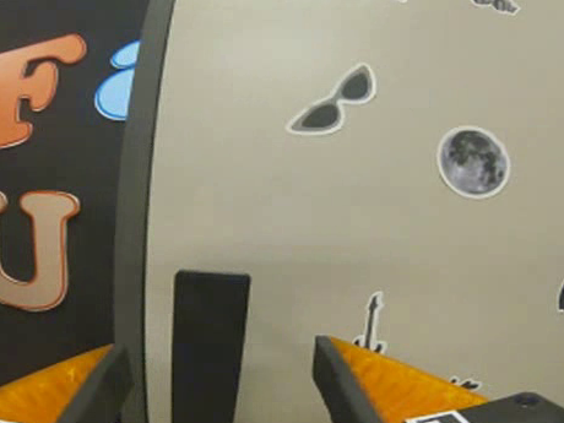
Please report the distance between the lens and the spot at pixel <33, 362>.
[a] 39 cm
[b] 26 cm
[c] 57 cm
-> c
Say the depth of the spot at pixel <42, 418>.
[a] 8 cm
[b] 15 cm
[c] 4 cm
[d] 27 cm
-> a
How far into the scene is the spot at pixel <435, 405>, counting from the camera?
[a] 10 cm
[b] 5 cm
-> a
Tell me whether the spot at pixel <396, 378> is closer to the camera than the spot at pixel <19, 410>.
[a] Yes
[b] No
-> b
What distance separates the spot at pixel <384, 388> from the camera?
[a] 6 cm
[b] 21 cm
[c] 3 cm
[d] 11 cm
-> d
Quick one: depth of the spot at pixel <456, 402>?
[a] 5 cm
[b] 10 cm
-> b
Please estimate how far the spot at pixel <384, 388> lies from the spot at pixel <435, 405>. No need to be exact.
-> 2 cm
